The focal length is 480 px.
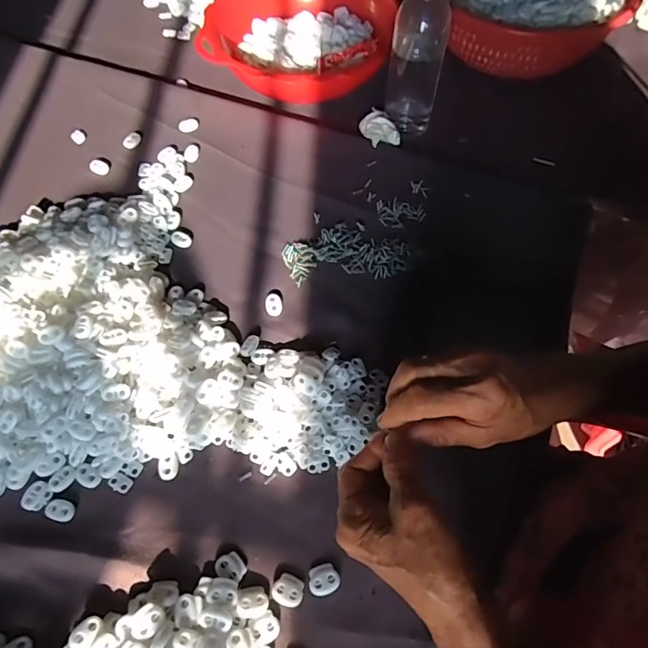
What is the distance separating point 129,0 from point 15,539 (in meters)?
0.78

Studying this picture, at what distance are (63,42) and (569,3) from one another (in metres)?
0.68

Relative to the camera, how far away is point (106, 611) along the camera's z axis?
1.110 feet

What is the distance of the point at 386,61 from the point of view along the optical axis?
54.8cm

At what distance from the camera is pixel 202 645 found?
0.32 m

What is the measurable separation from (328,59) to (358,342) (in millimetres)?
409

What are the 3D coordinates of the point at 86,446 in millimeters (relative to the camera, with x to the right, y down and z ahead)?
(-192, 99, 390)

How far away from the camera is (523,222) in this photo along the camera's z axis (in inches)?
21.10

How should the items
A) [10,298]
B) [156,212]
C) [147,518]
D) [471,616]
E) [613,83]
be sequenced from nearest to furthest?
[471,616] → [147,518] → [10,298] → [156,212] → [613,83]

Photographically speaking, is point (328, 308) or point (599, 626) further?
point (328, 308)

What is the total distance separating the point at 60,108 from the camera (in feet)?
2.03

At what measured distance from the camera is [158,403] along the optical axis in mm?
410

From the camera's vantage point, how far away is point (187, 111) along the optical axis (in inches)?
23.78

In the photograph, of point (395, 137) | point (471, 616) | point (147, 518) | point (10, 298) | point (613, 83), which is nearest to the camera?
point (471, 616)

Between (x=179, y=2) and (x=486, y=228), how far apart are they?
1.972ft

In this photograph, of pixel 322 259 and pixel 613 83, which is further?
pixel 613 83

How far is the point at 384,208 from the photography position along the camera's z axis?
0.53 meters

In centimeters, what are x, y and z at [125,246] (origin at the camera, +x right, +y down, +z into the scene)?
(-19.5, -7.5, 48.3)

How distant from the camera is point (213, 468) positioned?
0.39 meters

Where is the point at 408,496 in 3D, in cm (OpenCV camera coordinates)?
(4.9, 10.0, 27.5)

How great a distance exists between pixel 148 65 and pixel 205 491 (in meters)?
0.60

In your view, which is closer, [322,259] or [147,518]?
[147,518]

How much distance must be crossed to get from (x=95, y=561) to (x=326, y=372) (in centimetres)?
23.0
